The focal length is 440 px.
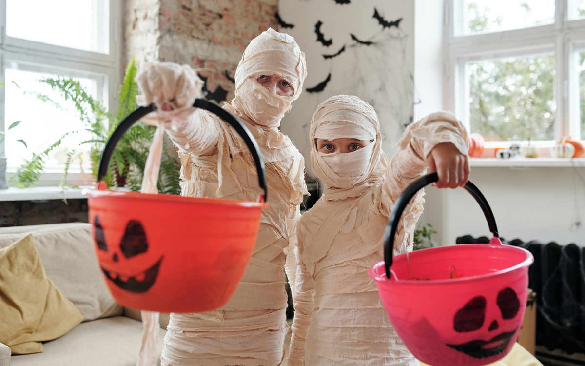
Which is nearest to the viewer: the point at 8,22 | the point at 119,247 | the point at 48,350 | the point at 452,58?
the point at 119,247

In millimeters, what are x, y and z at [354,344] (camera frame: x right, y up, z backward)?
(141, -365, -1000)

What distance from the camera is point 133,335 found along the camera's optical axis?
7.14 ft

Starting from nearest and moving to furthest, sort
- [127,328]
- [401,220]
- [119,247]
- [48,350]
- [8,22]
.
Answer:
[119,247]
[401,220]
[48,350]
[127,328]
[8,22]

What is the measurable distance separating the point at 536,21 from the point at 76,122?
10.5 feet

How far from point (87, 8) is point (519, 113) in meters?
3.15

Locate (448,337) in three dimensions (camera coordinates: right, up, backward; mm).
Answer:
(226, -223, -640)

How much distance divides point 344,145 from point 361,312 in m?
0.41

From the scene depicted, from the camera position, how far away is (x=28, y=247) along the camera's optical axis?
206 centimetres

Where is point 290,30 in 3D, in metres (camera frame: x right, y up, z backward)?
(-0.02, 1.36, -3.95)

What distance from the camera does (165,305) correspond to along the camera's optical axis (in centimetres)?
60

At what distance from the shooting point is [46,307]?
6.75ft

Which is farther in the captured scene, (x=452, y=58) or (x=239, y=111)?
(x=452, y=58)

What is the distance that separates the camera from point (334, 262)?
3.53ft

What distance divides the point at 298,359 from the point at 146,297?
0.64 meters

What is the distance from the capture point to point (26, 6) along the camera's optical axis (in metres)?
2.79

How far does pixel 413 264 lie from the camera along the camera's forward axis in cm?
86

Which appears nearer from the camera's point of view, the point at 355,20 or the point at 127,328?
the point at 127,328

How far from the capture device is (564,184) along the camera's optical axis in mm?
2781

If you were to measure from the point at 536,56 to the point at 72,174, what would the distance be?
3.28 meters

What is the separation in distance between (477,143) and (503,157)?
8.3 inches

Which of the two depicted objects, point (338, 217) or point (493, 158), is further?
point (493, 158)

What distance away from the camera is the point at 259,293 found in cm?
105
